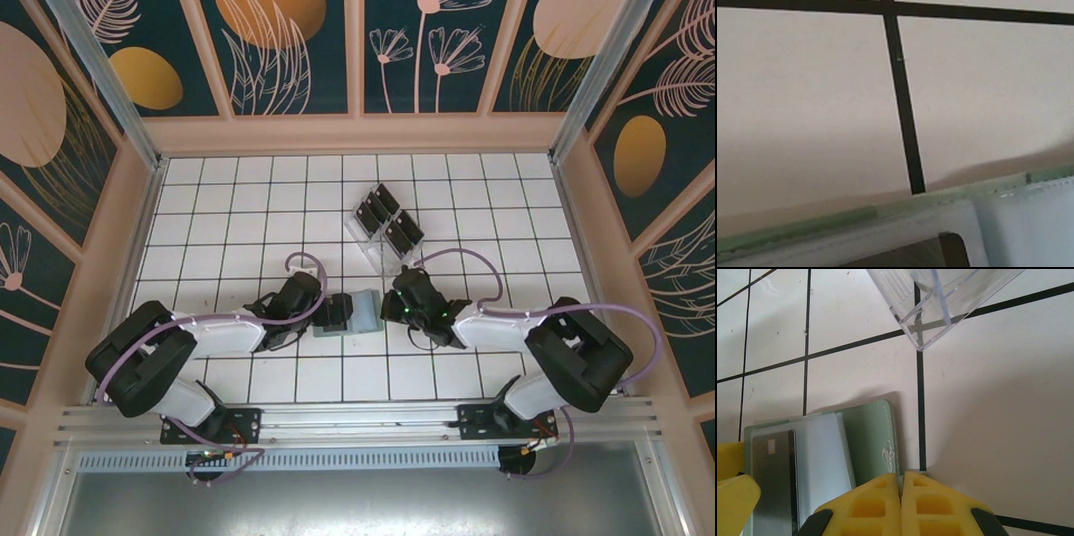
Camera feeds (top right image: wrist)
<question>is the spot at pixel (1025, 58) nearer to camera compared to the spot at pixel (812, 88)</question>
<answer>No</answer>
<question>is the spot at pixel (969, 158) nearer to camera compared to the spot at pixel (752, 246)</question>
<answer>No</answer>
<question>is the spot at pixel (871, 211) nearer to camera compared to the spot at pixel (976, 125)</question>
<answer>Yes</answer>
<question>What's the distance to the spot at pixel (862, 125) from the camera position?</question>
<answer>12.6 centimeters</answer>
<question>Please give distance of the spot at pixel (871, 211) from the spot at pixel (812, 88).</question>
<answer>3.1 centimeters</answer>
